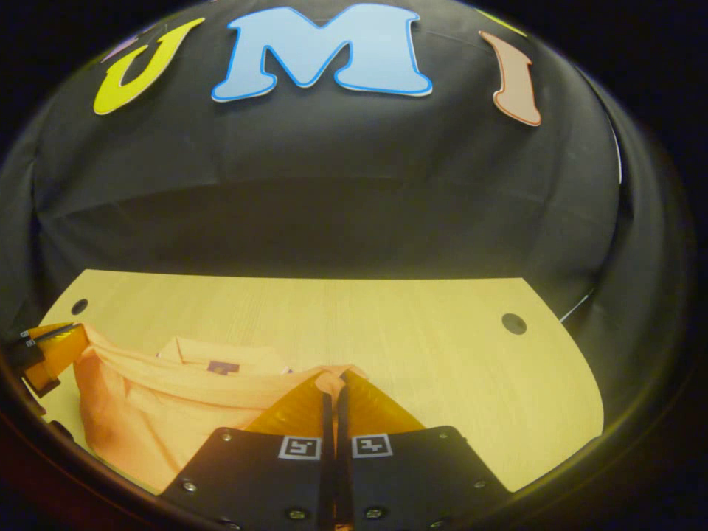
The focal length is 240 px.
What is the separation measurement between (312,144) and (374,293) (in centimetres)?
27.9

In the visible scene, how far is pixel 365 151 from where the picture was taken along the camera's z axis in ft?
1.030

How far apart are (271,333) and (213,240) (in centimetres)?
21.6

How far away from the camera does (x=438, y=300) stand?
37.1 cm

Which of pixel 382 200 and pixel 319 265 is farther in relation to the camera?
pixel 319 265

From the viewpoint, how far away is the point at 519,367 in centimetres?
24.4

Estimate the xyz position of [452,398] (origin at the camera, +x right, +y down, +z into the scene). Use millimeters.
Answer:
(118, 170, 213)

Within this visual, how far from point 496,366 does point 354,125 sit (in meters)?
0.434

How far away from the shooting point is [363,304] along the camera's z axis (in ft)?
1.152

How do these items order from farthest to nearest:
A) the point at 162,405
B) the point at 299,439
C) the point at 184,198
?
the point at 184,198 > the point at 162,405 > the point at 299,439

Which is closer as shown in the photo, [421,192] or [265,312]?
[265,312]

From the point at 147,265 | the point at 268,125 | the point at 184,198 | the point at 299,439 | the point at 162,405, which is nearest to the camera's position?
the point at 299,439

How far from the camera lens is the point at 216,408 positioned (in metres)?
0.163

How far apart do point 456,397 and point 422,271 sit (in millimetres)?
275

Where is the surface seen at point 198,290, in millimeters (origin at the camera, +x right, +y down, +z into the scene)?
(-261, 46, 332)

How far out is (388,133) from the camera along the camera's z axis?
301 mm

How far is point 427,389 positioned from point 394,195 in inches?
12.39

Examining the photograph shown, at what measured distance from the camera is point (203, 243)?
35.3 centimetres

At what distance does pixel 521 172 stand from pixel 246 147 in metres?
0.495

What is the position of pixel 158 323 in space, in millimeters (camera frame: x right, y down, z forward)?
(-288, 97, 251)

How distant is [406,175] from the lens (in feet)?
1.117

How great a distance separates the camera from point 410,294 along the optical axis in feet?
1.252

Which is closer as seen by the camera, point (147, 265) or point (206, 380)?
point (206, 380)
